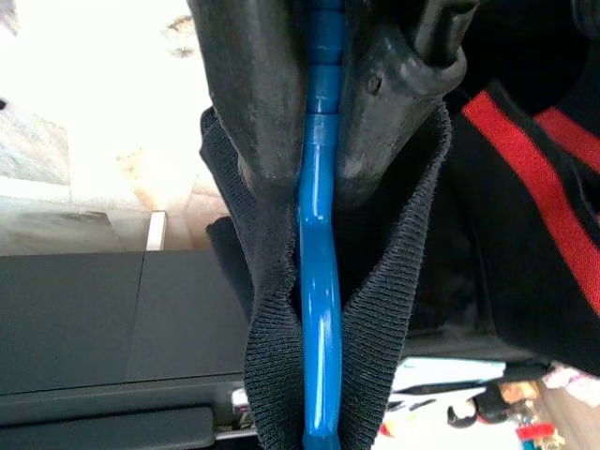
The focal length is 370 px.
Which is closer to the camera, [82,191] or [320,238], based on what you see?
[320,238]

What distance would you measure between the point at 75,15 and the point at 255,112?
84.2 cm

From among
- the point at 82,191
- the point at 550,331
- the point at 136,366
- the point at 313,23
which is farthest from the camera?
the point at 82,191

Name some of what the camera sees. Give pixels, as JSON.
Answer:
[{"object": "blue hanger", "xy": [319, 282]}]

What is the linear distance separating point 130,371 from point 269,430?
2.537 ft

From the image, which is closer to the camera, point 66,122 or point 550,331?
point 550,331

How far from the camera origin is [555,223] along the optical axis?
0.408 ft

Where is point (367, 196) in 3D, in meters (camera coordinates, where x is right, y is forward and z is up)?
(0.015, 0.083, 0.008)

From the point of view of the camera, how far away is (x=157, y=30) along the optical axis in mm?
727

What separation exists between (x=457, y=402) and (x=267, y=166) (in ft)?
3.334

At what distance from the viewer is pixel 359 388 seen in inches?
3.75

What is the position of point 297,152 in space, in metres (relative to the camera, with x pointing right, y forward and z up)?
(0.000, 0.071, 0.015)

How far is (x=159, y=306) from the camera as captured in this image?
33.80 inches

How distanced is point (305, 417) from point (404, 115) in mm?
78

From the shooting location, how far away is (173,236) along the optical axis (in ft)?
3.929

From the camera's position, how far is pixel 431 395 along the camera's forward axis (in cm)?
84.8

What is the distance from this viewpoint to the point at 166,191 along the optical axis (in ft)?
3.456

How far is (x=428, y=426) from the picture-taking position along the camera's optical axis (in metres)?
0.997
